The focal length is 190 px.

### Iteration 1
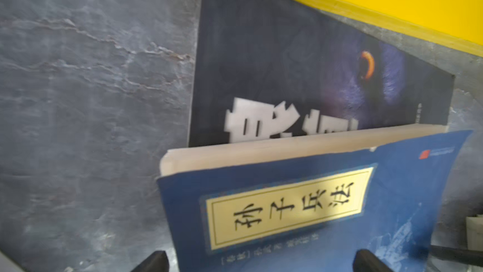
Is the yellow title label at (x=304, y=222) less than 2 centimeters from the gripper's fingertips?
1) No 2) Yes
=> 1

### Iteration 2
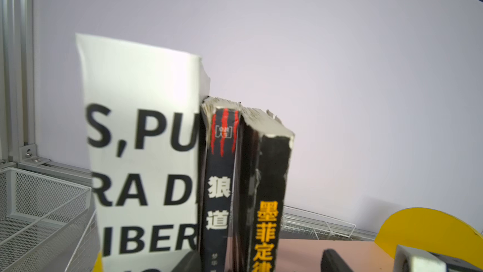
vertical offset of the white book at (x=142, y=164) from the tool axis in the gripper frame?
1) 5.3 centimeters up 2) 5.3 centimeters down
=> 1
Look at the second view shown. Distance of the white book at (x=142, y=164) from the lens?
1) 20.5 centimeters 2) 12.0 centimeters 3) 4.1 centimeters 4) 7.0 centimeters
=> 4
